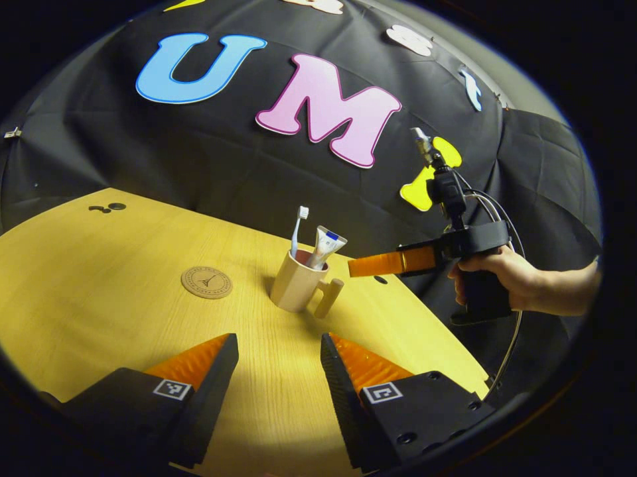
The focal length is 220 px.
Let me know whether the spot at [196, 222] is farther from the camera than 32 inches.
nope

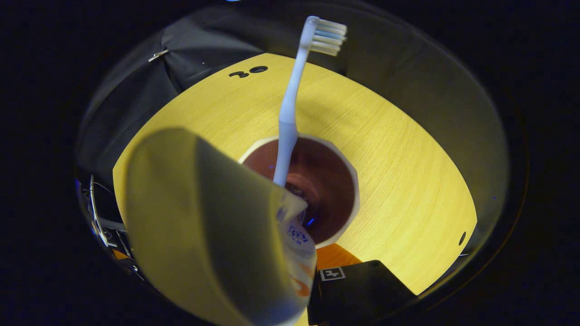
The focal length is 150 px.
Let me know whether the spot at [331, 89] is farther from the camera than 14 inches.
nope

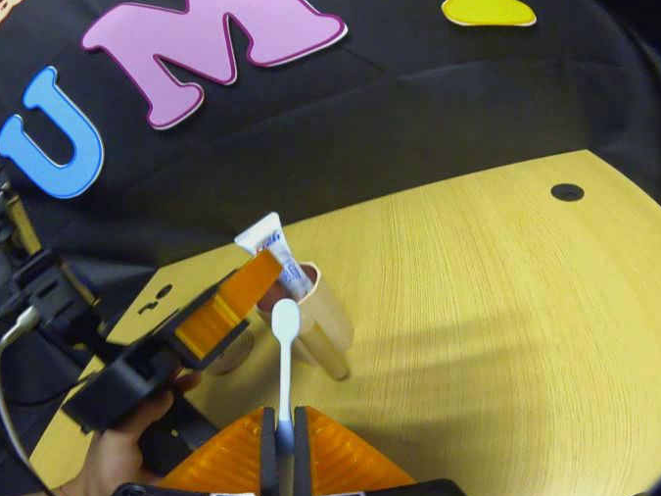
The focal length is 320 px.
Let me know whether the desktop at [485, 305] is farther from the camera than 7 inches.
yep

